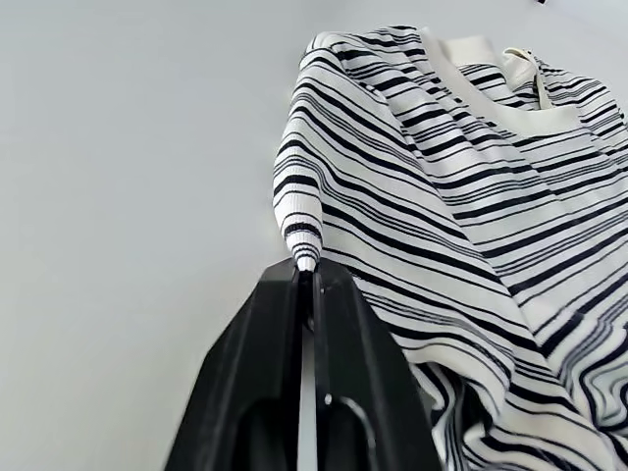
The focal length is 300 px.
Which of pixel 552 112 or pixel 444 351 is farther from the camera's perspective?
pixel 552 112

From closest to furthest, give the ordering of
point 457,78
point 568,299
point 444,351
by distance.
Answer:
point 444,351 < point 568,299 < point 457,78

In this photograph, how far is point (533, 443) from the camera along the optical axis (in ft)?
0.29

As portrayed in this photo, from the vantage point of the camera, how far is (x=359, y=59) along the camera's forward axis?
15.7cm

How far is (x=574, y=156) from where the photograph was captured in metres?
0.19

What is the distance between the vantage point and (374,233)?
11.4 cm

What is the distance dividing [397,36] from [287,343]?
203mm

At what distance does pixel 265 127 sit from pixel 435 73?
118 millimetres

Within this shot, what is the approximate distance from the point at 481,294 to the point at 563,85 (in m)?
0.24

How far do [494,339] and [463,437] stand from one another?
1.40 inches

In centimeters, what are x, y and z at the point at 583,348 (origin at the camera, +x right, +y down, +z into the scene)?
(10.5, 3.8, 11.6)

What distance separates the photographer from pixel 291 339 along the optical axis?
0.203 ft

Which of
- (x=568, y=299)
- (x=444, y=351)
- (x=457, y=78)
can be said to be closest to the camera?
(x=444, y=351)

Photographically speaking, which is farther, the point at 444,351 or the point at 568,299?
the point at 568,299

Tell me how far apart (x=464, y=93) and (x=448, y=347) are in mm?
163

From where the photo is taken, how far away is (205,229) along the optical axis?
100 mm

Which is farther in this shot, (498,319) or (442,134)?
(442,134)

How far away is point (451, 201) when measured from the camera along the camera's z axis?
5.59 inches

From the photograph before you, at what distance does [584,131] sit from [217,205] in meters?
0.26

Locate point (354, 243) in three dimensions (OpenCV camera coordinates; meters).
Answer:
(0.014, -0.003, 0.108)

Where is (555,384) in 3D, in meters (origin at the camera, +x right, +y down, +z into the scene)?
(0.082, 0.045, 0.101)

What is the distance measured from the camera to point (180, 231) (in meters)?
0.10

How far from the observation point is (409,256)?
4.45 inches
